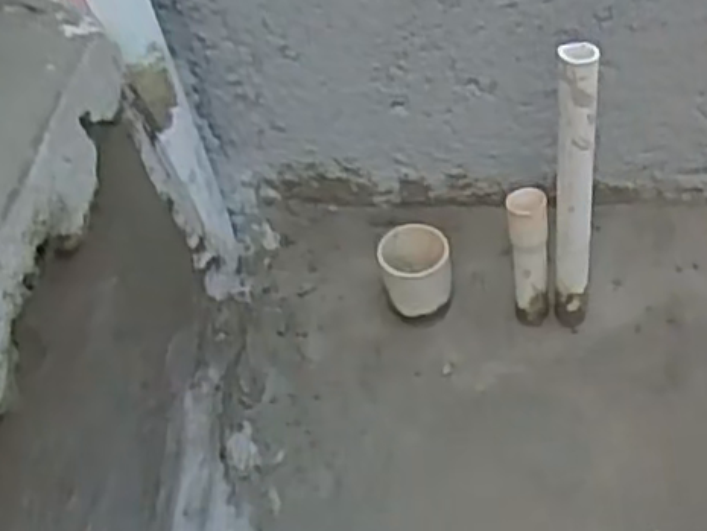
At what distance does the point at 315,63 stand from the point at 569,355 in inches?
9.97

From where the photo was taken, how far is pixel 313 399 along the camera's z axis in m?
0.652

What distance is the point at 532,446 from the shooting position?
0.608 meters

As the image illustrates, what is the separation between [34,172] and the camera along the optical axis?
0.451m

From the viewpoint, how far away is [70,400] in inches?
19.29

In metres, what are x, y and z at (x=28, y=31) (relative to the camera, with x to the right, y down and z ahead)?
(-0.146, -0.107, 0.508)

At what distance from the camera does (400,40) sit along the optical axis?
634mm

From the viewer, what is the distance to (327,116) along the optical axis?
2.249 ft

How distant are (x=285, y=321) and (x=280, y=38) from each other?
0.187 m

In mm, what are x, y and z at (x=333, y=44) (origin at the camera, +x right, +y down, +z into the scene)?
(-7, -138, 643)

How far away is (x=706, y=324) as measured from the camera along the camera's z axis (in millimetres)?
637

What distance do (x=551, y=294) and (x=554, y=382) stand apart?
0.063 m

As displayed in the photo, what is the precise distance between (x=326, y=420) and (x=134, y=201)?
0.181 meters

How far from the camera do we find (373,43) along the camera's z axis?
0.639m

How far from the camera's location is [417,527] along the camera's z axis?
58.2cm

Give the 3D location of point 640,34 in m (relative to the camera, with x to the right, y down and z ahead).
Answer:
(0.181, -0.145, 0.596)

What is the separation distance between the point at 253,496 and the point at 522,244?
0.232 meters
